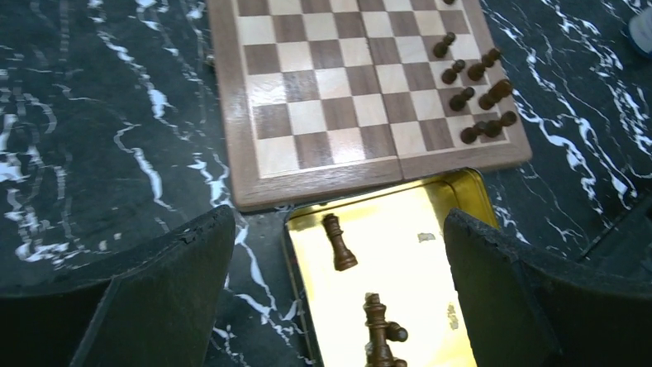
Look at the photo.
does the gripper's pointing line pass within 1 inch of the board at (341,123)
no
What's the along-axis gap between the gripper tips and the gold tray at (392,217)? Tell me briefly.
3.7 inches forward.
Compute the depth of the chessman at (385,330) in camera coordinates. Tell me briefly.
Maybe 11.3 inches.
Along the approach vector, what's the offset from the TCP to the board at (341,123)? Tell me briefly.
About 6.1 inches.
The gold tray at (392,217) sits on which side of the fingers, left or right? Tell me briefly.
Right for the gold tray at (392,217).
how far is the dark pawn at (451,73) away from the gripper tips
Answer in a sentence.
That's about 9.9 inches.
Exercise: find the lateral displacement from the fingertips to the chessman at (385,330). Tell me briefly.
1.4 inches right.
